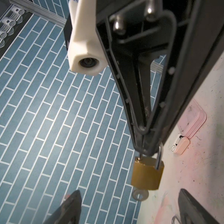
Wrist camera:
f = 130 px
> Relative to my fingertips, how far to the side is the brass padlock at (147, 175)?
0.013 meters right
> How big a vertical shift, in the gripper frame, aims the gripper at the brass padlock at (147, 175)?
0.020 meters up
